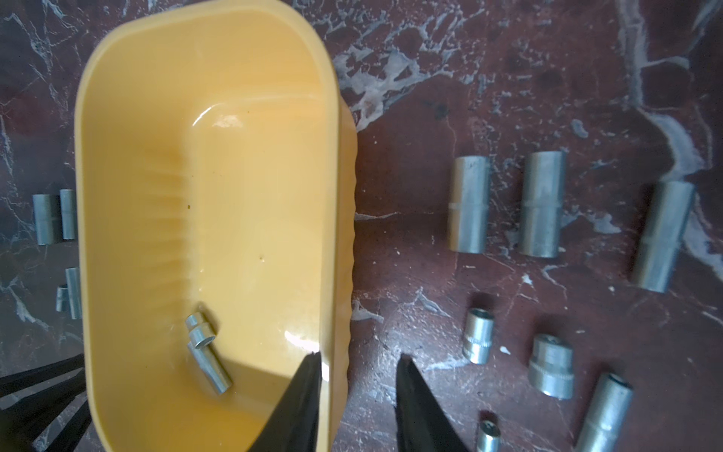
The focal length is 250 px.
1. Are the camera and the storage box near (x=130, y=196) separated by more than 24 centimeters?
No
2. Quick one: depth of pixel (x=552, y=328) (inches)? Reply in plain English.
The camera is separated from pixel (x=552, y=328) by 5.4 inches.
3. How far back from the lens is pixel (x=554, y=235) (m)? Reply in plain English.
In camera coordinates, pixel (x=554, y=235) has a depth of 0.123 meters.
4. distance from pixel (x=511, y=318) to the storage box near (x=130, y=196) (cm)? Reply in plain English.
The segment joining pixel (x=511, y=318) and the storage box near (x=130, y=196) has a length of 25.0 centimeters.
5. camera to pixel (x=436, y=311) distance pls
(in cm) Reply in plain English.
Along the camera's viewing axis, pixel (x=436, y=311) is 15.6 centimeters out.
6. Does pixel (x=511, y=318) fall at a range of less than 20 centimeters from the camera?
Yes
